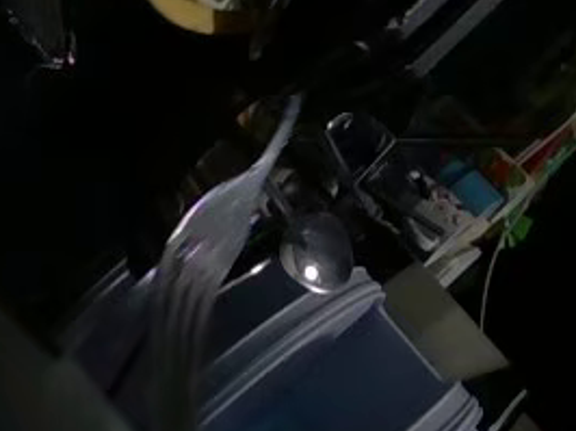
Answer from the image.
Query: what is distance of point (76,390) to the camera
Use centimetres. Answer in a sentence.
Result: Point (76,390) lies at roughly 34.9 cm from the camera.
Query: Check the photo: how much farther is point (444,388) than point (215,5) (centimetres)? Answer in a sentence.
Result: Point (444,388) is more remote from the camera than point (215,5) by 25.6 cm.
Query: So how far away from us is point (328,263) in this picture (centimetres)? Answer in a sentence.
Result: In camera coordinates, point (328,263) has a depth of 53.0 cm.
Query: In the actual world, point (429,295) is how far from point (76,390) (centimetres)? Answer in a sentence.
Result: The distance of point (429,295) from point (76,390) is about 52.4 cm.
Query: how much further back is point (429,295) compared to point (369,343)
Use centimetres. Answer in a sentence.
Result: How much farther point (429,295) is than point (369,343) from the camera: 18.6 cm.
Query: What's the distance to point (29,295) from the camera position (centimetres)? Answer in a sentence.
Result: The camera is separated from point (29,295) by 37.6 cm.
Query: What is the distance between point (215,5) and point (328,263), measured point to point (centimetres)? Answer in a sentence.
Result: The direct distance between point (215,5) and point (328,263) works out to 24.6 cm.
